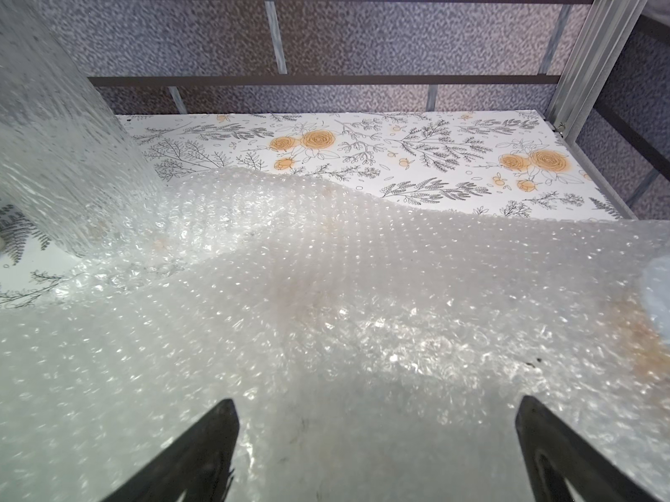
The sideways correction needed to align the end effector with the textured vase at <47, 143> is 20.0 cm to the left.
Viewed through the wrist-mounted camera, the textured vase at <47, 143> is displaced vertically from the gripper's boresight by 6.7 cm up.
